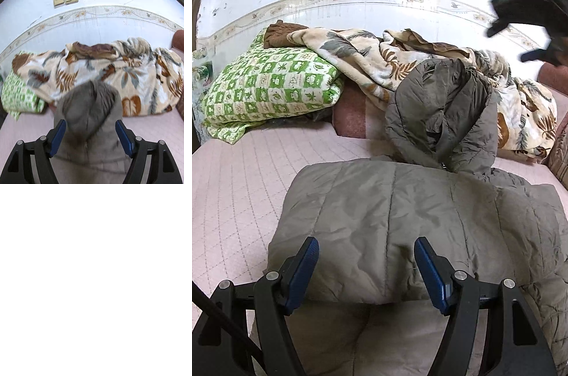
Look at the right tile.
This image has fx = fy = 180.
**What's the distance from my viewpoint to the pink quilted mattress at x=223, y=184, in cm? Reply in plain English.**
In this image, the depth of the pink quilted mattress at x=223, y=184 is roughly 26.2 centimetres.

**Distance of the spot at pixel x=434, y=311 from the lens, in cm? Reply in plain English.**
From the viewpoint of this photo, the spot at pixel x=434, y=311 is 12.6 centimetres away.

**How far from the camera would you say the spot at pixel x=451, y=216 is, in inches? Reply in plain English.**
Seen from the camera, the spot at pixel x=451, y=216 lies at a depth of 6.5 inches.

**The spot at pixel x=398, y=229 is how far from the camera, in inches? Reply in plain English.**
The spot at pixel x=398, y=229 is at a depth of 5.9 inches.

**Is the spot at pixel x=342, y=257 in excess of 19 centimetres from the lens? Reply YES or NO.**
NO

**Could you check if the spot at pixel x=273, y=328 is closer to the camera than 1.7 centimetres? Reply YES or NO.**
NO

